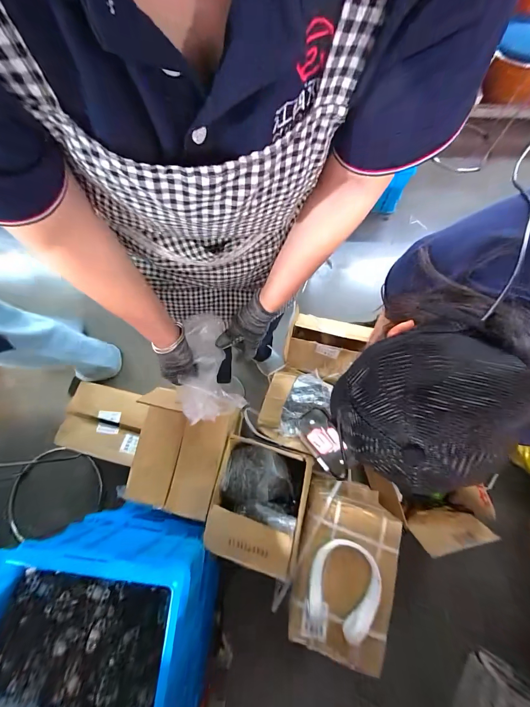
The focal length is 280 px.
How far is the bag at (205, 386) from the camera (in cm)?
55.0
